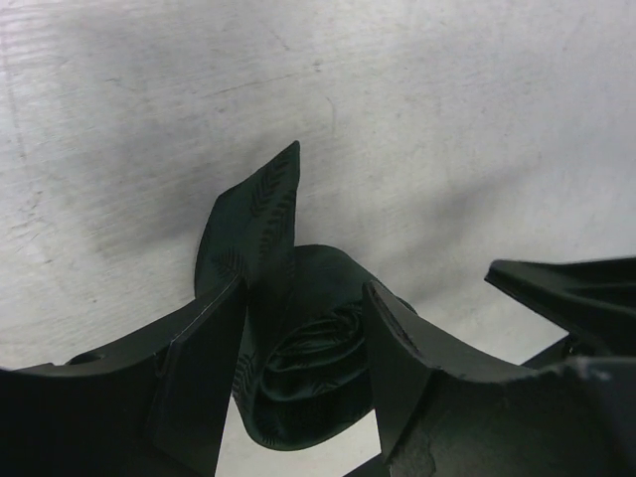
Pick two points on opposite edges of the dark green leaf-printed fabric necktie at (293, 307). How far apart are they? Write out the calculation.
True span ≈ 12.6 cm
Endpoints: (246, 179), (339, 431)
Span in the image = sqrt((339 - 246)^2 + (431 - 179)^2) = 269 px
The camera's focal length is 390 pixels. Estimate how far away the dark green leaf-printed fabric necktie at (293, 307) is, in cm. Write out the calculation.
Depth = focal length * true span / span in the image = 390 * 12.6 / 269 = 18.3 cm
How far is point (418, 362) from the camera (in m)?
0.072
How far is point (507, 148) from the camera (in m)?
0.258
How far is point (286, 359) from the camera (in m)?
0.188
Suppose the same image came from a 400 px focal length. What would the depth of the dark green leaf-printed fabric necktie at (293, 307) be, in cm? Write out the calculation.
Depth = focal length * true span / span in the image = 400 * 12.6 / 269 = 18.7 cm
